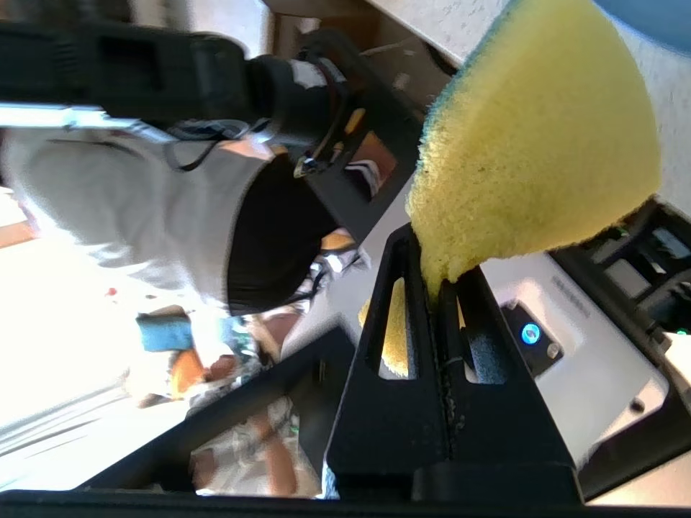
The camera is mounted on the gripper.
Query: Kindly provide the distance between the point at (163, 267) and the point at (153, 105). (in millimeters) Answer in a sentence.
Result: It's about 730 millimetres.
Query: i need the depth for the point at (17, 107)
(in millimeters) Answer in a sentence.
Result: Its depth is about 341 millimetres.
Query: Ranking the point at (77, 62) and the point at (340, 178) by distance from the camera, which comes out farther? Tell me briefly.
Result: The point at (340, 178), I'd say.
Query: Range to the point at (163, 267)? (in millimeters) Tell me briefly.
Result: About 1052 millimetres from the camera.
